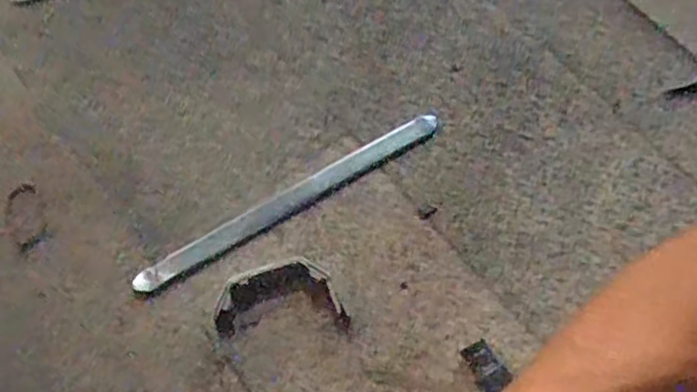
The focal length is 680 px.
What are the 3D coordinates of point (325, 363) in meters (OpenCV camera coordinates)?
(-0.018, 0.132, 0.536)

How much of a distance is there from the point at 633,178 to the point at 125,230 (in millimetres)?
438

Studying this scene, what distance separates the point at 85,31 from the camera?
2.103 ft

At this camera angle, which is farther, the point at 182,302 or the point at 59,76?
the point at 59,76

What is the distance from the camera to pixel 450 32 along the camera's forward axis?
0.63 metres

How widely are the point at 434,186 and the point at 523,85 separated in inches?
5.07

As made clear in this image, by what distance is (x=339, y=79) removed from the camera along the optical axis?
0.62 meters

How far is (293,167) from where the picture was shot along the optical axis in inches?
23.41

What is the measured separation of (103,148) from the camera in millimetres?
599

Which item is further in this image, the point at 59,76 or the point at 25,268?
the point at 59,76

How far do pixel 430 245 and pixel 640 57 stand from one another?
0.870ft

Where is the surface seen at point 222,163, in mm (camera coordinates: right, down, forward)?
(-111, -29, 596)

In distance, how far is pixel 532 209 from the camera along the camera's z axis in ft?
1.90

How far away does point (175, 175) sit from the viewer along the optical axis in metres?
0.60

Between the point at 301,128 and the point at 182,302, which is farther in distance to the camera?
the point at 301,128

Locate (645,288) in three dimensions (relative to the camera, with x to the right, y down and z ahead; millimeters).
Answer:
(141, 44, 322)

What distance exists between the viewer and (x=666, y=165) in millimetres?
593

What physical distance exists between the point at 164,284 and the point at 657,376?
0.38 meters

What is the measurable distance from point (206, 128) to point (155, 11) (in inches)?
5.43

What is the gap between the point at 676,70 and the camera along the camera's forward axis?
2.028 ft

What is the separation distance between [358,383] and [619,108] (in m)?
0.34
